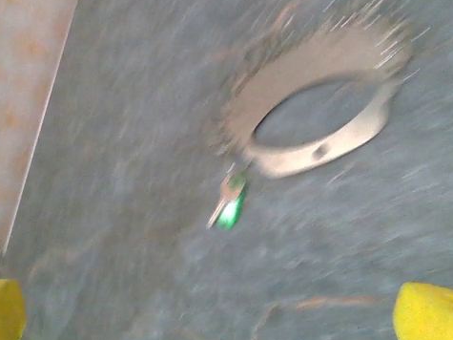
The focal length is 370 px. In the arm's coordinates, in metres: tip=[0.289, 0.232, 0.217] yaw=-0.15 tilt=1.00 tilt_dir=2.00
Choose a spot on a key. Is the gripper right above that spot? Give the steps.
Key: pixel (234, 184)
Spot straight below the gripper: (413, 289)
Offset right in the image ≈ -0.137 m
Offset up in the image ≈ 0.092 m
Image right, in the arm's axes = (cos(yaw), sin(yaw)) = (cos(-0.15), sin(-0.15)) = (0.989, -0.149)
Image up, in the arm's axes = (-sin(yaw), cos(yaw)) = (0.149, 0.989)
Move = offset right × image right + offset up × image up = -0.137 × (0.989, -0.149) + 0.092 × (0.149, 0.989) = (-0.122, 0.111) m
Goal = tip + move = (0.289, 0.232) + (-0.122, 0.111) = (0.167, 0.343) m
Distance to move = √((-0.122)² + 0.111²) = 0.165 m
Lined up (within 0.02 m)? 0.165 ≥ 0.02, so no
